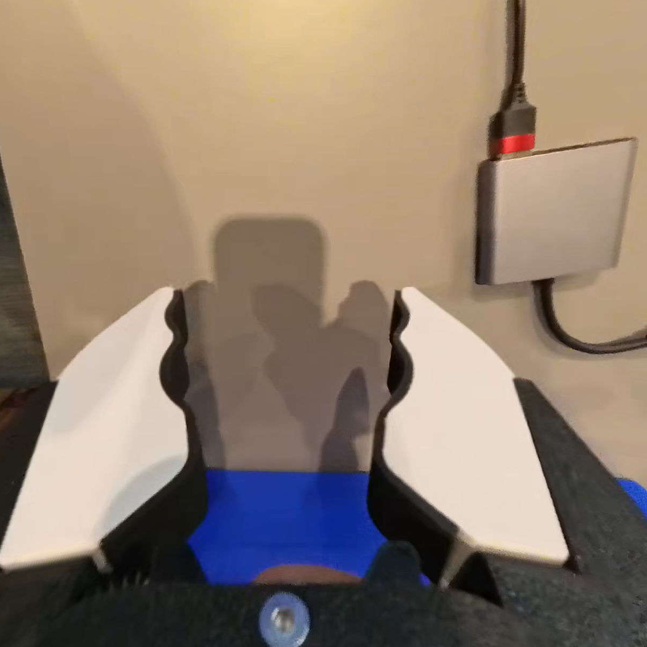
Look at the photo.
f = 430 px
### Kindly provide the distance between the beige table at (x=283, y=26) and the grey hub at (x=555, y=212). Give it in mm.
~128 millimetres

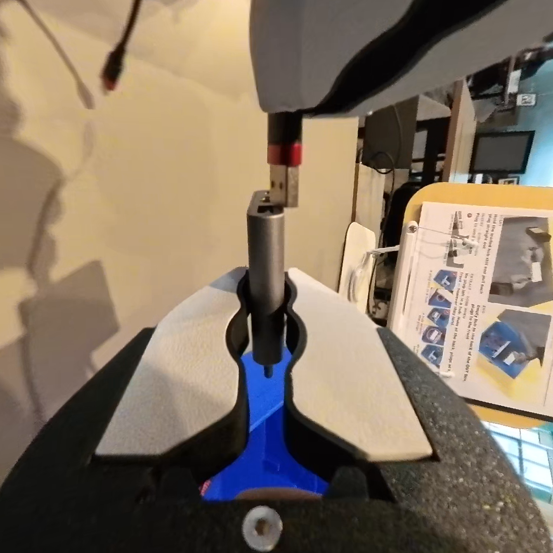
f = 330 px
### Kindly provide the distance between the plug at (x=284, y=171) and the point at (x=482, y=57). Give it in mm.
~52 millimetres

